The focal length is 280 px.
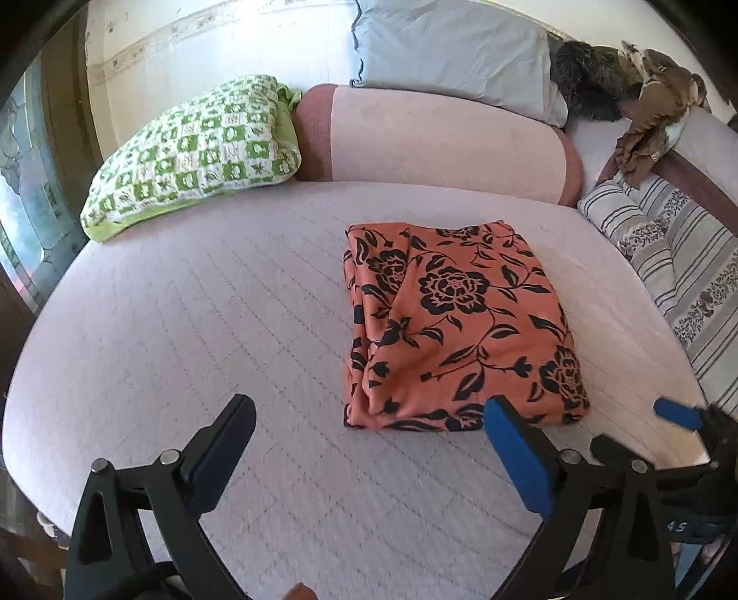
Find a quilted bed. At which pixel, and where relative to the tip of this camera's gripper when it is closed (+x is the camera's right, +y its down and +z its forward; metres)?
(193,323), offset (-0.197, -0.026, 0.147)

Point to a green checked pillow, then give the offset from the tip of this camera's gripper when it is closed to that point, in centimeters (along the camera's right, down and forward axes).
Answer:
(198,147), offset (-28.3, -31.4, 21.7)

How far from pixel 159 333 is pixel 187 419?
0.126m

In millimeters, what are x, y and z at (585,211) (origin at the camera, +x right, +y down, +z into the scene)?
(511, -246, 491)

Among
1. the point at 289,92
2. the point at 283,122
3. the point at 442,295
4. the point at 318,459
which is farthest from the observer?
the point at 289,92

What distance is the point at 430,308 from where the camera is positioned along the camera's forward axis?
0.240m

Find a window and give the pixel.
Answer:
(19, 194)

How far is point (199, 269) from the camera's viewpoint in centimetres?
33.8

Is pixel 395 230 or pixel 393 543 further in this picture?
pixel 395 230

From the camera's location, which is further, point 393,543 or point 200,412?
point 200,412

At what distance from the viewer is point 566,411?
0.607 ft

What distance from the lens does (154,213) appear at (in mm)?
375

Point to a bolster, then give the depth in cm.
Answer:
[438, 138], 46.7 cm

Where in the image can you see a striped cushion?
[669,258]

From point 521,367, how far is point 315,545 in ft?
0.679

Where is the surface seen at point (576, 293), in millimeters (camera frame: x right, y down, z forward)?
(298, -32, 326)

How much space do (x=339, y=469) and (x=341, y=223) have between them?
1.119 ft

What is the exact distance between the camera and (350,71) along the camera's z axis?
0.456 metres

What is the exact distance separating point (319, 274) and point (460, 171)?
37.8cm

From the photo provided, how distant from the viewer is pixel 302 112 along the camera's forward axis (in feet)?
1.503

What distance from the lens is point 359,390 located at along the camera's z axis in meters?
0.208

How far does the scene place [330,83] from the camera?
1.544 ft
